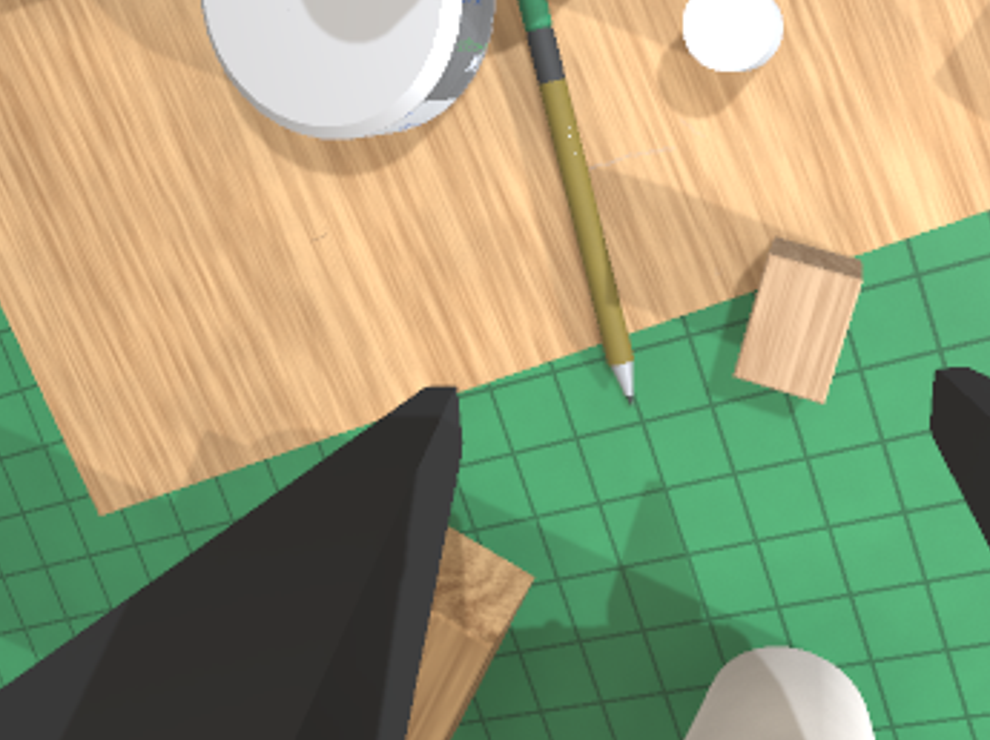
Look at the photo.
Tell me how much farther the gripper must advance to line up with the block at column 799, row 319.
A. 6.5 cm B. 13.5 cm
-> B
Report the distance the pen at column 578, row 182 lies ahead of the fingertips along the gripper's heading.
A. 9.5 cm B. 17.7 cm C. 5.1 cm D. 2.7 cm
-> B
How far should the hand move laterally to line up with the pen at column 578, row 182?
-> 1.9 cm to the left.
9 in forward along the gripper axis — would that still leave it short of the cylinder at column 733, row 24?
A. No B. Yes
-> A
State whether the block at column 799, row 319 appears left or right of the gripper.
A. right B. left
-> A
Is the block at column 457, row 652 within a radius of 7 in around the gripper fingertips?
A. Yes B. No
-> B
